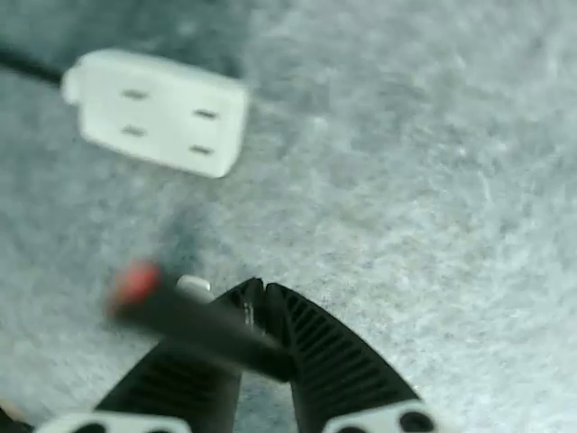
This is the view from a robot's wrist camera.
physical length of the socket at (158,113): 5.9 centimetres.
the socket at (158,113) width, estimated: 3.3 centimetres.
